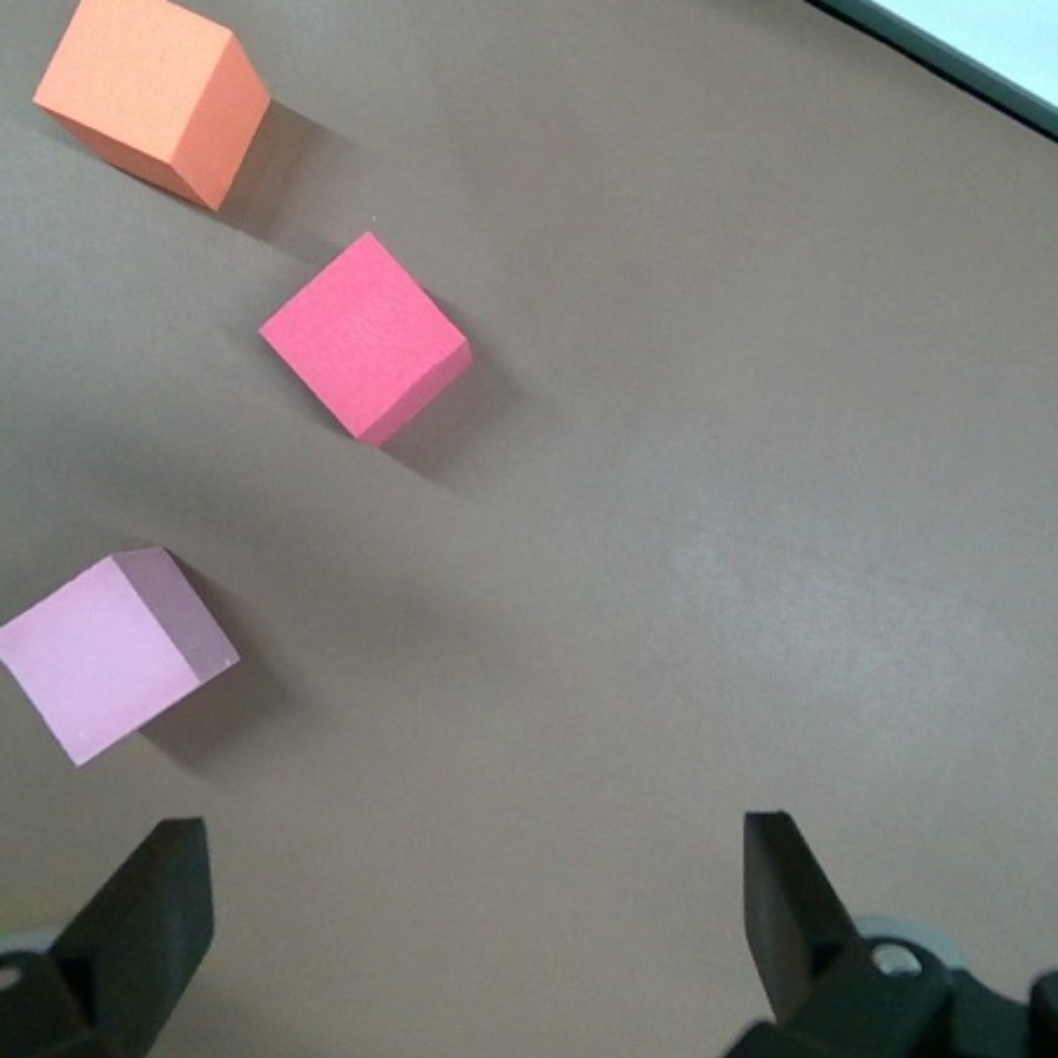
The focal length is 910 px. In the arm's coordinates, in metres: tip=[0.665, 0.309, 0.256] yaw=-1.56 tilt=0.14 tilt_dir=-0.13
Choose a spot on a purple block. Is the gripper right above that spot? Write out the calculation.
Purple block: pixel (123, 641)
Spot straight below the gripper: (498, 641)
Gap right in the image ≈ -0.148 m
Gap up in the image ≈ 0.011 m
Image right, in the arm's axes = (cos(yaw), sin(yaw)) = (cos(-1.56), sin(-1.56)) = (0.011, -1.000)
Image up, in the arm's axes = (-sin(yaw), cos(yaw)) = (1.000, 0.011)
Move = gap right × image right + gap up × image up = -0.148 × (0.011, -1.000) + 0.011 × (1.000, 0.011) = (0.009, 0.148) m
New position = tip + move = (0.665, 0.309) + (0.009, 0.148) = (0.674, 0.457) m
Length of the move = √(0.009² + 0.148²) = 0.148 m
Lined up (within 0.02 m)? 0.148 ≥ 0.02, so no
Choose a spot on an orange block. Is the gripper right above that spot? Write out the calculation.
Orange block: pixel (153, 85)
Spot straight below the gripper: (498, 641)
Gap right in the image ≈ -0.134 m
Gap up in the image ≈ 0.230 m
Image right, in the arm's axes = (cos(yaw), sin(yaw)) = (cos(-1.56), sin(-1.56)) = (0.011, -1.000)
Image up, in the arm's axes = (-sin(yaw), cos(yaw)) = (1.000, 0.011)
Move = gap right × image right + gap up × image up = -0.134 × (0.011, -1.000) + 0.230 × (1.000, 0.011) = (0.229, 0.137) m
New position = tip + move = (0.665, 0.309) + (0.229, 0.137) = (0.894, 0.446) m
Length of the move = √(0.229² + 0.137²) = 0.267 m
Lined up (within 0.02 m)? 0.267 ≥ 0.02, so no
